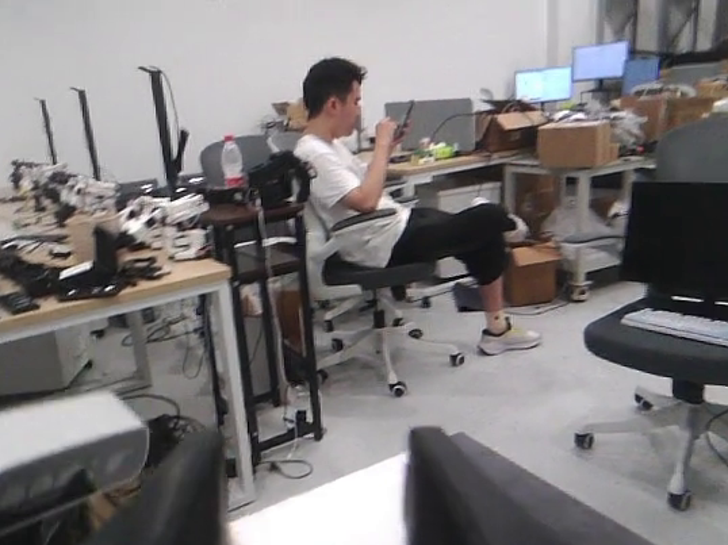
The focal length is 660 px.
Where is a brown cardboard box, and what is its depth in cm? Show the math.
Position in the image: (532, 273)
Edge pixels: (533, 244), (533, 303)
Size in the image = 303 - 244 = 59 px
Physical size: about 30.4 cm
Depth = focal length * physical size / size in the image = 660 * 30.4 / 59 = 340.1 cm
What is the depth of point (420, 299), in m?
3.615
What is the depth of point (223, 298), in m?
1.885
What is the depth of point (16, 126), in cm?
401.5
